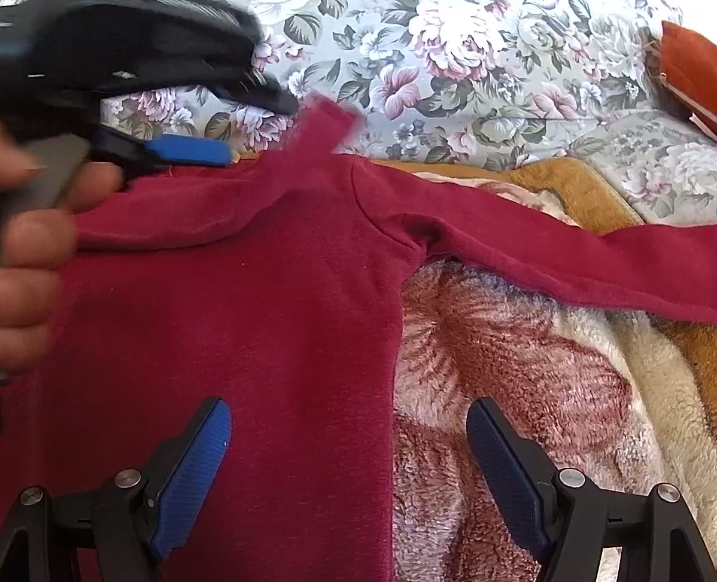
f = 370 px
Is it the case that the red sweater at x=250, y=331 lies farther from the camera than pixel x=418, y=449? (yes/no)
Yes.
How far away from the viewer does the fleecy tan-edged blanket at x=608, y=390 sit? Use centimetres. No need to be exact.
16
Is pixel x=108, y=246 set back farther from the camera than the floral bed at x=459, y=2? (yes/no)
No.
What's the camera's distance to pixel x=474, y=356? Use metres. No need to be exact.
0.17
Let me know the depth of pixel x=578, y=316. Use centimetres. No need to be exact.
20
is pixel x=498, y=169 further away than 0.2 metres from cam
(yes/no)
Yes.
